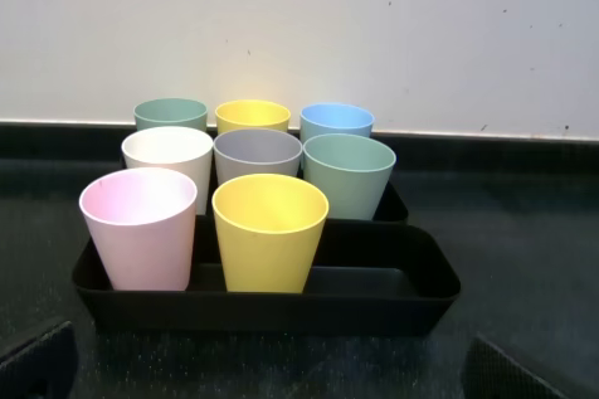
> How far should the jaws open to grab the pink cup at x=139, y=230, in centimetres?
6.6
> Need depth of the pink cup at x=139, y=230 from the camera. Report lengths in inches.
9.6
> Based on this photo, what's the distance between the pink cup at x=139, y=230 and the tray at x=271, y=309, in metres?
0.097
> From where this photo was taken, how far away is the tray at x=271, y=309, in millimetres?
265
